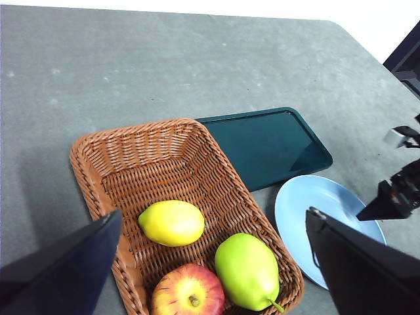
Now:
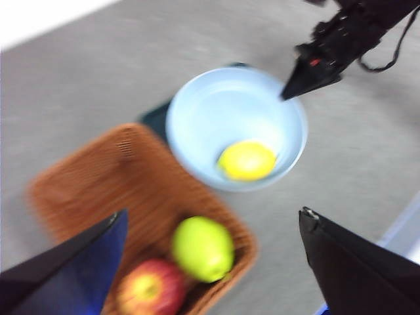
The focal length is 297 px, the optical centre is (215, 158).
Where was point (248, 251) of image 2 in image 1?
[293, 288]
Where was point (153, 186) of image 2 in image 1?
[193, 190]
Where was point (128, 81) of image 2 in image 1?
[185, 84]
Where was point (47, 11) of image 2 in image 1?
out of view
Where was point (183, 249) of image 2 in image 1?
[233, 264]
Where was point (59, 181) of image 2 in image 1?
[104, 149]
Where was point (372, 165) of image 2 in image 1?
[398, 245]
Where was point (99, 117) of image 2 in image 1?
[150, 105]
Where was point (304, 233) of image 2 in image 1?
on the gripper
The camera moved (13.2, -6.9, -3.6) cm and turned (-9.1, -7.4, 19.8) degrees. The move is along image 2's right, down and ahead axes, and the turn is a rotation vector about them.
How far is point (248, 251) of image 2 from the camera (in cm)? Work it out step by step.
Same point in image 1: (293, 288)
Lens distortion: small
Corrected for the turn = (293, 288) rotated by (9.1, 7.4, -19.8) degrees = (363, 201)
Parallax in x = 363 - 248 = 115 px
Pixels from centre = 363 - 215 = 148 px
Depth = (focal length * move right - pixels from centre * move ahead) / parallax = (297 * 13.2 - 148 * (-3.6)) / 115 = (3920.4 - (-532.8)) / 115 = 4453.2 / 115 = 38.7 cm
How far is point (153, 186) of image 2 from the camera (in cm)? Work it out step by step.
Same point in image 1: (193, 190)
Lens distortion: small
Corrected for the turn = (193, 190) rotated by (9.1, 7.4, -19.8) degrees = (235, 143)
Parallax in x = 235 - 153 = 82 px
Pixels from centre = 235 - 215 = 20 px
Depth = (focal length * move right - pixels from centre * move ahead) / parallax = (297 * 13.2 - 20 * (-3.6)) / 82 = (3920.4 - (-72)) / 82 = 3992.4 / 82 = 48.7 cm
